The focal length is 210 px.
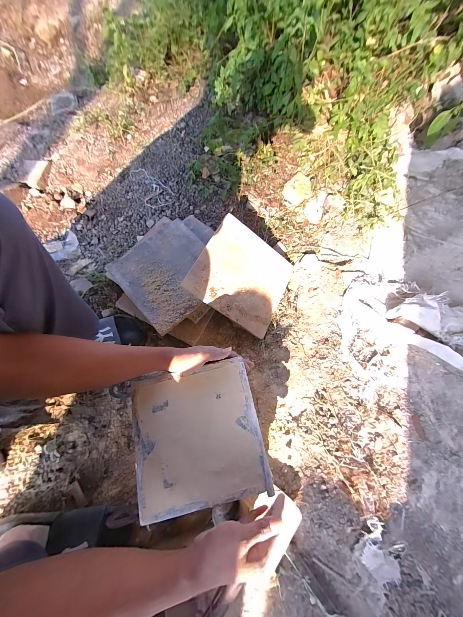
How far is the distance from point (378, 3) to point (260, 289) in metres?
0.94

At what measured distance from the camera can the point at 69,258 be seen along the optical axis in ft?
2.20

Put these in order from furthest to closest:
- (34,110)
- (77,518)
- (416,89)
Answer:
(34,110) > (416,89) > (77,518)

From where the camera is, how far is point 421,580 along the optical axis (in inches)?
16.20

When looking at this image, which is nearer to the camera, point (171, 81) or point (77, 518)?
point (77, 518)

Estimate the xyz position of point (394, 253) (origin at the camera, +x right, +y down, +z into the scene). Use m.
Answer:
(0.501, -0.169, 0.657)

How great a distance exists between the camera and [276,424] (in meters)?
0.51

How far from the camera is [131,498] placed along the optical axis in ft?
1.53

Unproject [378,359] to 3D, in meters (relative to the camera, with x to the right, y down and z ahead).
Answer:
(0.376, 0.132, 0.548)

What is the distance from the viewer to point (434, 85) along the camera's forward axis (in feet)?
2.59

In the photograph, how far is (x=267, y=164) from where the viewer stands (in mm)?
706

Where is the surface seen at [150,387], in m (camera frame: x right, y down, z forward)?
(-0.158, 0.154, 0.418)

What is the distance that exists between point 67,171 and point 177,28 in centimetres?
69.9

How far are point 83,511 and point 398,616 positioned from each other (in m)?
0.64

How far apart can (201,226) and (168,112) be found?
54.9 cm

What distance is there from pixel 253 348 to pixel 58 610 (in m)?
0.47

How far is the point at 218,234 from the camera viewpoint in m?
0.55

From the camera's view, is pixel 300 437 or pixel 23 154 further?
pixel 23 154

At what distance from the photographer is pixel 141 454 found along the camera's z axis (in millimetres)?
382

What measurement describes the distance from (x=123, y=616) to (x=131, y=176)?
3.215ft

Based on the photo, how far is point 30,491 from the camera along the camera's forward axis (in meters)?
0.46

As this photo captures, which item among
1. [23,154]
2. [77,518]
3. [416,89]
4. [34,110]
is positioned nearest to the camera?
[77,518]

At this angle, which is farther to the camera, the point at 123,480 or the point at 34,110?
the point at 34,110
